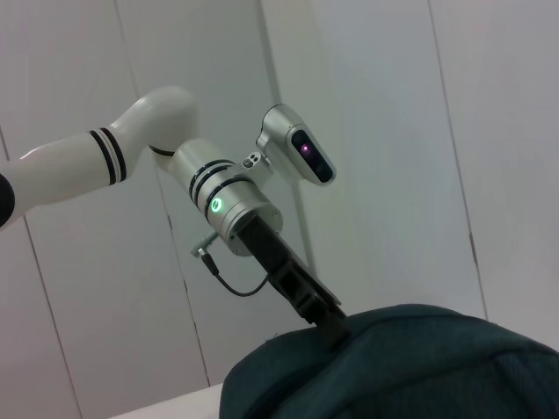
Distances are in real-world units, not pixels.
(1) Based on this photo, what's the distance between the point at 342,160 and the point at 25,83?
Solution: About 0.81 meters
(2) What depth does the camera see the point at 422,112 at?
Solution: About 0.77 meters
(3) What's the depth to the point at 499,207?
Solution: About 0.65 meters
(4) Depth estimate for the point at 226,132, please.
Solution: About 1.40 meters
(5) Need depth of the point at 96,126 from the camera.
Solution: About 1.35 meters
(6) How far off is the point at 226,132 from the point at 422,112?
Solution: About 0.72 meters
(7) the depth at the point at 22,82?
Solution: About 1.32 meters
